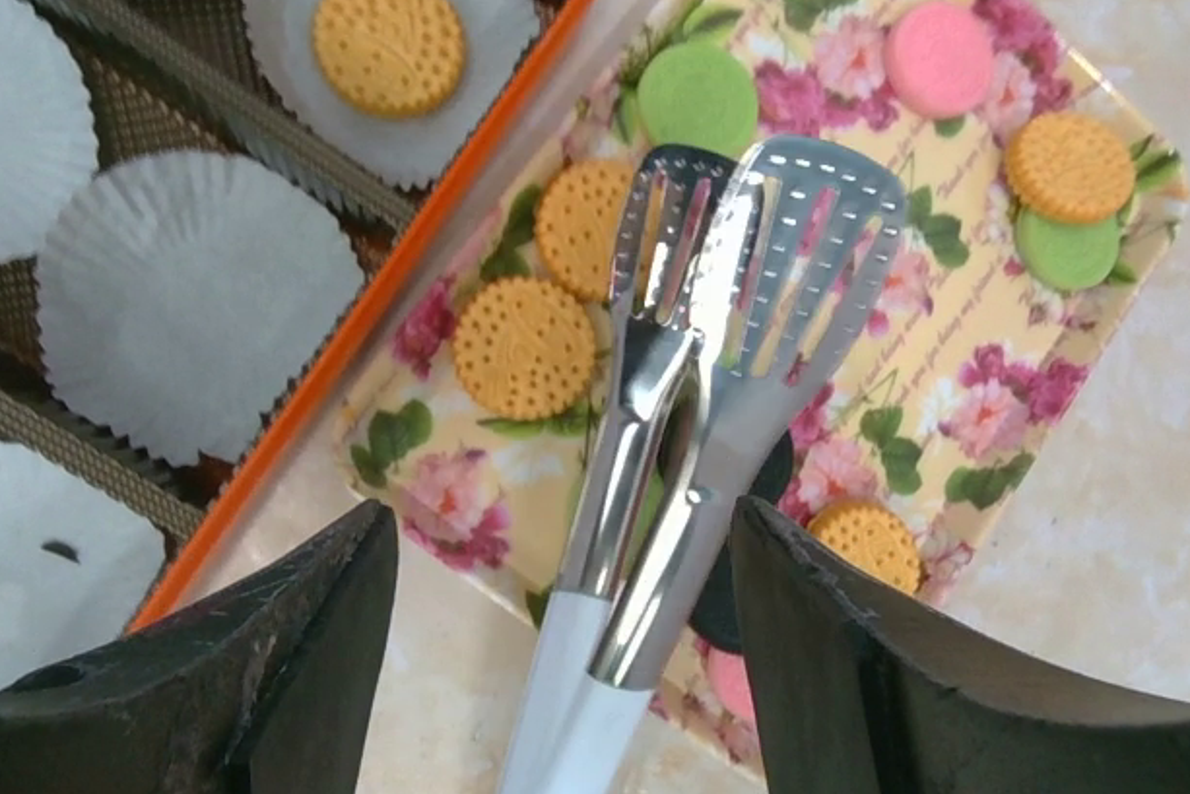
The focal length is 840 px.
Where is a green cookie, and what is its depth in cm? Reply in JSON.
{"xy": [697, 92], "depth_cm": 29.6}
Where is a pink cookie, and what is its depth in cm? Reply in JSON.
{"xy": [938, 49], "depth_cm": 31.8}
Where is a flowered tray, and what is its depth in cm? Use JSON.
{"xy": [921, 431], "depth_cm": 32.0}
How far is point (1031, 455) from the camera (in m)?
0.316
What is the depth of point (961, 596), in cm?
32.8
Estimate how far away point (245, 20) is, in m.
0.258
